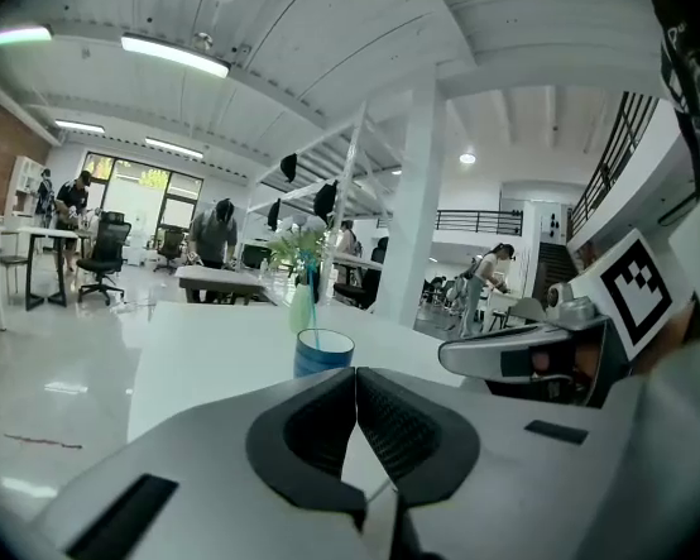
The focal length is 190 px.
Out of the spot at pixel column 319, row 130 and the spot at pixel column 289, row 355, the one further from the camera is the spot at pixel column 319, row 130.
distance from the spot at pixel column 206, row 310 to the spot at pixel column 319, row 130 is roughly 3.43 meters
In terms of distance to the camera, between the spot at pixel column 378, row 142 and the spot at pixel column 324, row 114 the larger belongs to the spot at pixel column 324, row 114.
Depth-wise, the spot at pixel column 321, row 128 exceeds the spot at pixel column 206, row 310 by 1.89 meters.
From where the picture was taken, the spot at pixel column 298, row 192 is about 1.42 meters away.
